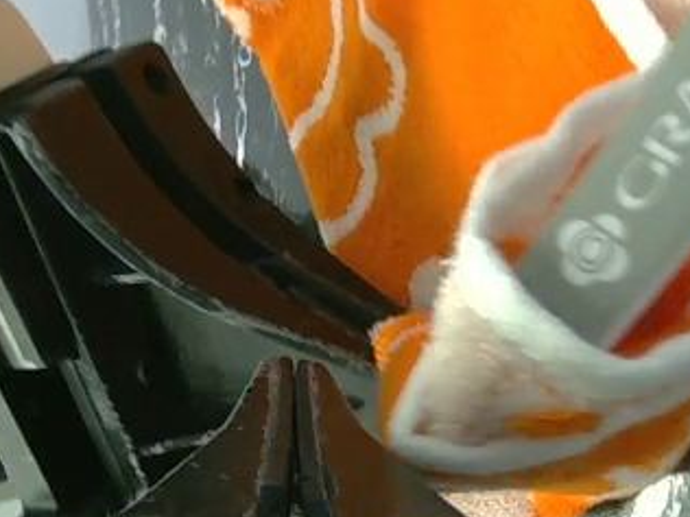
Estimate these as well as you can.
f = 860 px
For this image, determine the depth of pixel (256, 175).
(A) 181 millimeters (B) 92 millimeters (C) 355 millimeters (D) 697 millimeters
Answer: C
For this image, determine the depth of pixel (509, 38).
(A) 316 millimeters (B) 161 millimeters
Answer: B
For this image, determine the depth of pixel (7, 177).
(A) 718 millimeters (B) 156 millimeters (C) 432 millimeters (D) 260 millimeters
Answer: B
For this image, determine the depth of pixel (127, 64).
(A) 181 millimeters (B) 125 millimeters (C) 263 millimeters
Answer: A
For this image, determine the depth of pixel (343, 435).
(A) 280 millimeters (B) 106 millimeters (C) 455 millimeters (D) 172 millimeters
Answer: B
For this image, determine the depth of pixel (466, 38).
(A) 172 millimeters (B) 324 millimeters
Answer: A
